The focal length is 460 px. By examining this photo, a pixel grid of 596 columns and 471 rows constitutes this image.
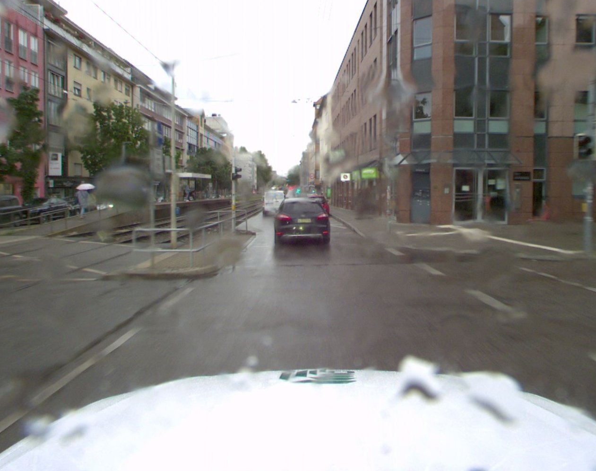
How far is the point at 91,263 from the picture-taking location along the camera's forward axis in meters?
11.3

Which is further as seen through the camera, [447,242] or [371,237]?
[371,237]

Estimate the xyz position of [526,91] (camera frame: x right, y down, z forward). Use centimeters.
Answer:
(997, -617, 1915)

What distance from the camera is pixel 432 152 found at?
1966 cm

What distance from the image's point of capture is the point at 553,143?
1939 centimetres

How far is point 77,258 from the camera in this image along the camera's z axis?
11.7 m

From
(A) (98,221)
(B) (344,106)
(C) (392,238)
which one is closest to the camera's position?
(C) (392,238)

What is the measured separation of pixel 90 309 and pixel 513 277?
6.92 metres

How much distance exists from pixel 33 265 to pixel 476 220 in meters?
16.7

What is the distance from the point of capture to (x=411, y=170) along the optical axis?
2065 centimetres

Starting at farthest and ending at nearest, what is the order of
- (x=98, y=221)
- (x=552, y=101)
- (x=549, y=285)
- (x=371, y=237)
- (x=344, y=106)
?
(x=344, y=106) → (x=98, y=221) → (x=552, y=101) → (x=371, y=237) → (x=549, y=285)

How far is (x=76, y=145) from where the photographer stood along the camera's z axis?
46.6 metres

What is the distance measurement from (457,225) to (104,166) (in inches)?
1437

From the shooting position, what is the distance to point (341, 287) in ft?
25.5

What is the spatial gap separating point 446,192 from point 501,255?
918cm

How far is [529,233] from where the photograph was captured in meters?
15.1

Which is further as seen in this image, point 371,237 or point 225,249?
point 371,237

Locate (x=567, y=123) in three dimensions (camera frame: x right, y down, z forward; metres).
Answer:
(11.82, -4.84, 19.32)

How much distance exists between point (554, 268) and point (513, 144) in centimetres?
1239

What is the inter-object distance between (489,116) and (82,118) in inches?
1543

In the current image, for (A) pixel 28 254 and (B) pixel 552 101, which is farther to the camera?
(B) pixel 552 101

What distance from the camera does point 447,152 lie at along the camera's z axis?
1942 cm

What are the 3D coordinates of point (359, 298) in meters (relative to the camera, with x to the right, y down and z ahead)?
(0.94, 0.91, 6.94)
